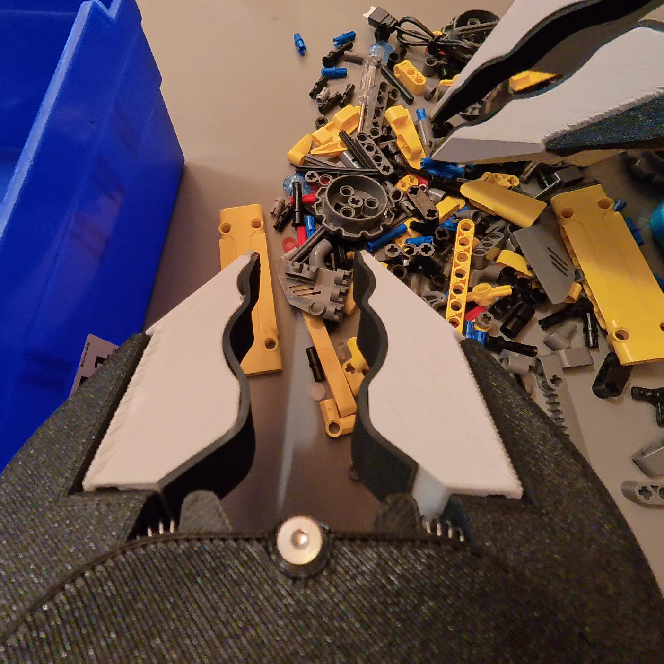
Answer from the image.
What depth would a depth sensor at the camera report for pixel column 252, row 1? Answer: Somewhere near 24.3 centimeters.
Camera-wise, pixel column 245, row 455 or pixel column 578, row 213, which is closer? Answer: Pixel column 245, row 455 is closer.
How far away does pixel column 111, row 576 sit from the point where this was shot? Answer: I'd say 4.9 centimeters.
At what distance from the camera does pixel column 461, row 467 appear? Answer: That's 7.0 centimeters.
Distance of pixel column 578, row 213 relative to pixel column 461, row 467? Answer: roughly 17.8 centimeters
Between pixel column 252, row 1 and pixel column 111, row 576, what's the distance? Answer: Close to 32.7 centimeters.
